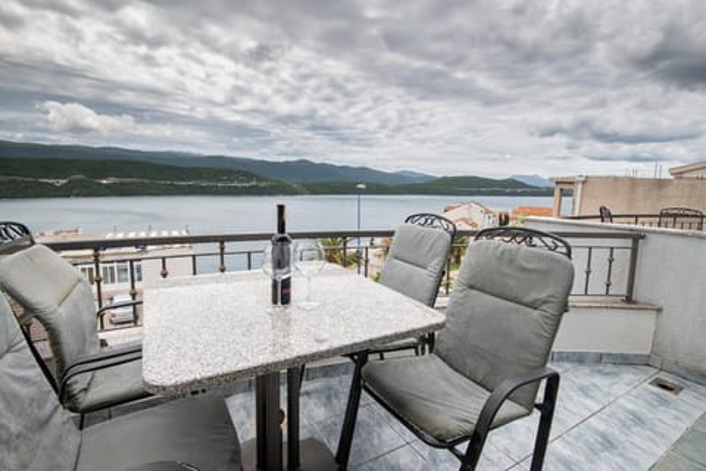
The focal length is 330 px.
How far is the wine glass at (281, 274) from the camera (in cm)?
138.9
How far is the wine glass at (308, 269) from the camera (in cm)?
152.8
